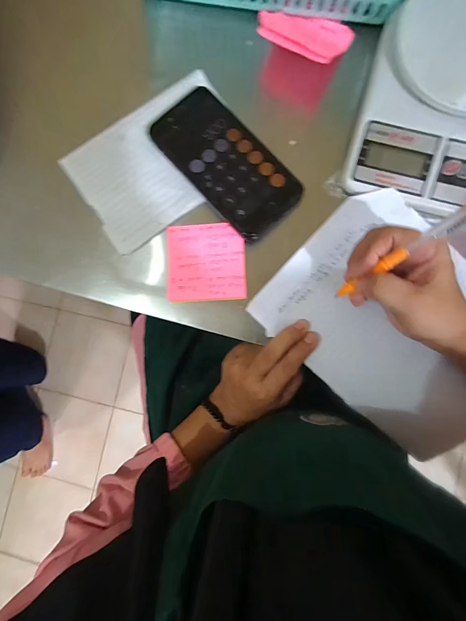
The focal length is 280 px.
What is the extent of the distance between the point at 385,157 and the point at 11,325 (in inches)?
53.73

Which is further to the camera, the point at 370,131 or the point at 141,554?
the point at 370,131

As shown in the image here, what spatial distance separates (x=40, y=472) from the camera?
1.004m

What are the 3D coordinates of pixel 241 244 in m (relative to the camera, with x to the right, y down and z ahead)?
(0.009, -0.065, 0.282)

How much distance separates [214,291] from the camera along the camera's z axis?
27.8 centimetres

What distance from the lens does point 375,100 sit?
26.1 centimetres

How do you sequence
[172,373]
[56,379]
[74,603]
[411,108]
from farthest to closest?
1. [56,379]
2. [172,373]
3. [411,108]
4. [74,603]

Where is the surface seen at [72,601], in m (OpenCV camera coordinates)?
(-0.108, 0.195, 0.190)

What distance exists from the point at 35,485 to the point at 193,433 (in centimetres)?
107.0

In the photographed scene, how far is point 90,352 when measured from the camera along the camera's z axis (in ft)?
3.467

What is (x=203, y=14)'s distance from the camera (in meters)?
0.303

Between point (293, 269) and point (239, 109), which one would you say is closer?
point (293, 269)

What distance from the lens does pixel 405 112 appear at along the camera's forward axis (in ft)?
0.842

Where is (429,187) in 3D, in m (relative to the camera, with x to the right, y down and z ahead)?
(0.182, -0.114, 0.262)

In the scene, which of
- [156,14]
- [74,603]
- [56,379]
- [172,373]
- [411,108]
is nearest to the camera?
[74,603]

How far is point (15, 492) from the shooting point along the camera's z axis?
1010 mm

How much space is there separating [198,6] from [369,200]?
27.3 cm

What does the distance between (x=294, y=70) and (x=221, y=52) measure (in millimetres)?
86

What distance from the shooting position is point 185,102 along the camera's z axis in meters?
0.290

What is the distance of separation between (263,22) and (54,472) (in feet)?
4.312

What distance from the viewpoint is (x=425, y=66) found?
0.251 meters

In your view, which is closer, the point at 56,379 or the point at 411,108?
the point at 411,108

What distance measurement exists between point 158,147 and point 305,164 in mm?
187
